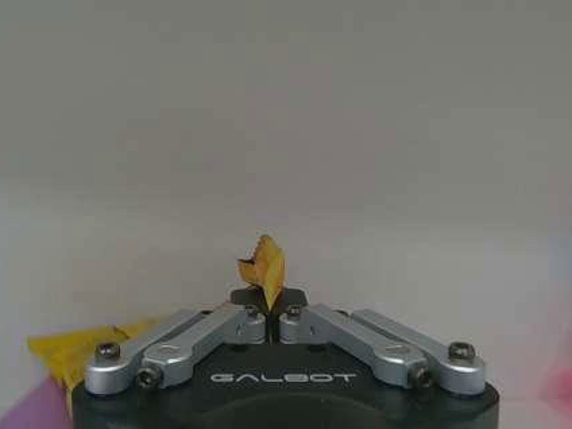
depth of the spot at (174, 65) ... 11.9 in.
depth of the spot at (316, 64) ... 13.0 in.
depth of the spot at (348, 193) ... 14.6 in.
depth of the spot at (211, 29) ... 11.9 in.
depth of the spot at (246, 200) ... 13.8 in.
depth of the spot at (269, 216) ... 14.1 in.
